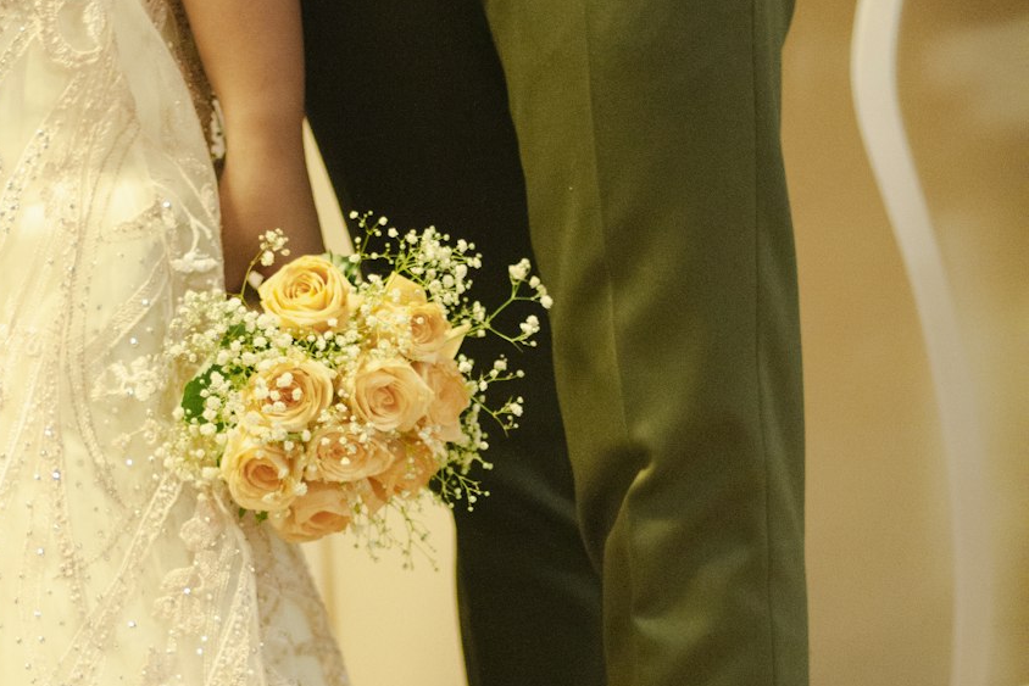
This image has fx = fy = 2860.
line length the olive green suit trousers @ x=629, y=386 to the bouquet of yellow roses @ x=343, y=383 (m)	0.19
point x=216, y=591 to point x=669, y=294 straight line (m)	0.33
measured depth of the olive green suit trousers (m)	1.77
